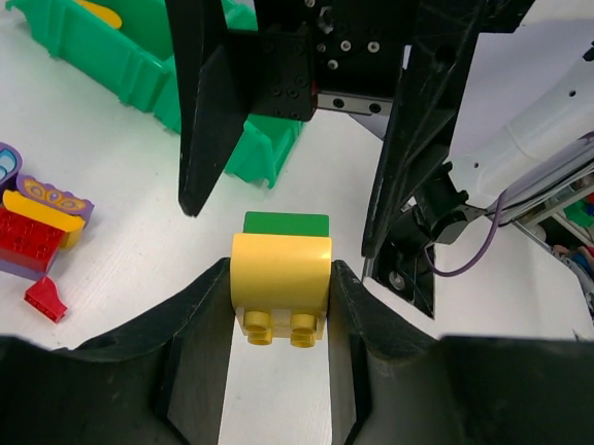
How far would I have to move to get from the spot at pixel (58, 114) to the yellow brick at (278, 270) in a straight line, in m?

~0.400 meters

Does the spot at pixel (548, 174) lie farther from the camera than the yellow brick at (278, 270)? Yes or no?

yes

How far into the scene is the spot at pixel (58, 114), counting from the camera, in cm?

~41.4 centimeters

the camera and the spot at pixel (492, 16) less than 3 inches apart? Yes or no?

no

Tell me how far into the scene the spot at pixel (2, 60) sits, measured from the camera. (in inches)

~16.2 inches

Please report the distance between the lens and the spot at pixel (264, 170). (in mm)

~492 millimeters

